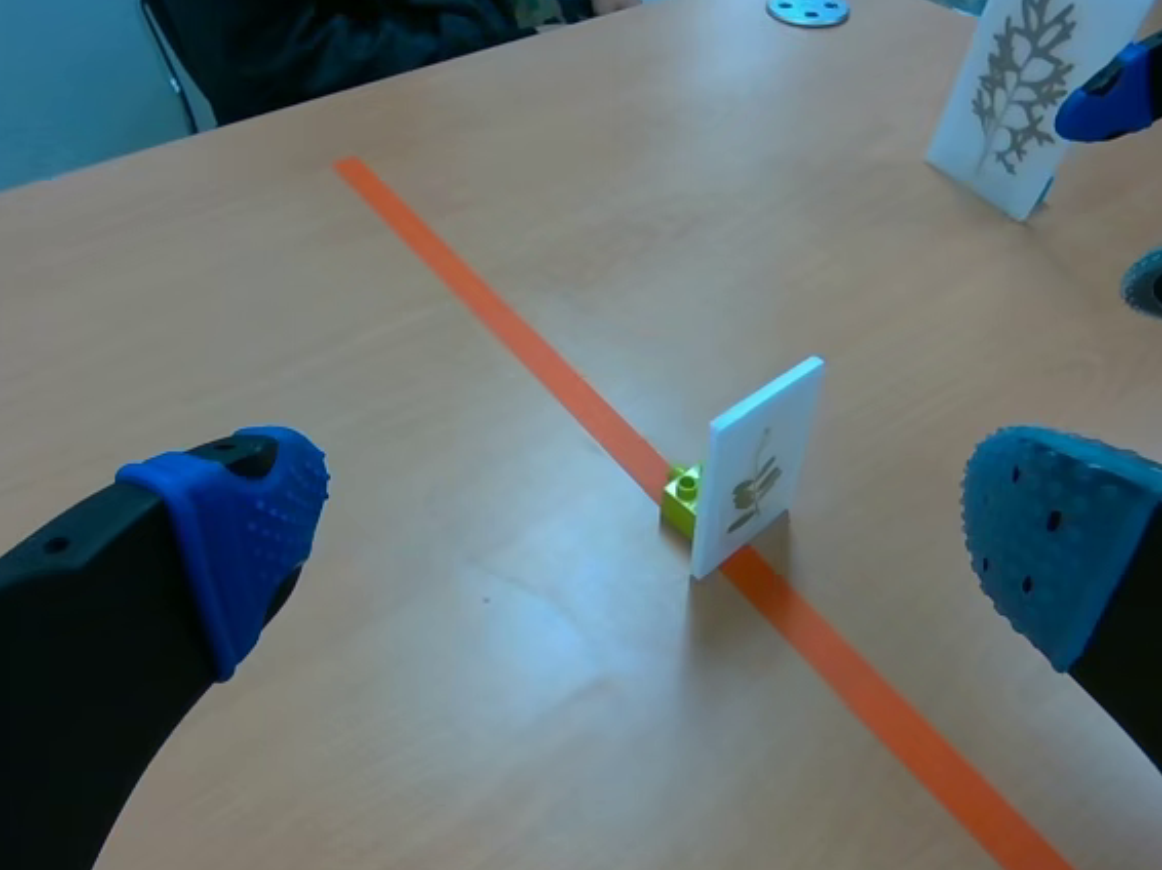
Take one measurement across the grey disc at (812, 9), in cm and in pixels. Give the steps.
Actual size ≈ 7.0 cm
Edges: (766, 9), (848, 9)
Apparent size = 848 - 766 = 82 px
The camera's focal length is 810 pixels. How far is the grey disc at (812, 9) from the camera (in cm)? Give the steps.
Depth = focal length · actual size / apparent size = 810 · 7.0 / 82 = 69.1 cm
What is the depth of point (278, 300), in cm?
44.9
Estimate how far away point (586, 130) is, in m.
0.560
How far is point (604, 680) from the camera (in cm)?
31.4
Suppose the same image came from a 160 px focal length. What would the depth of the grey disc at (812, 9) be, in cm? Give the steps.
Depth = focal length · actual size / apparent size = 160 · 7.0 / 82 = 13.7 cm
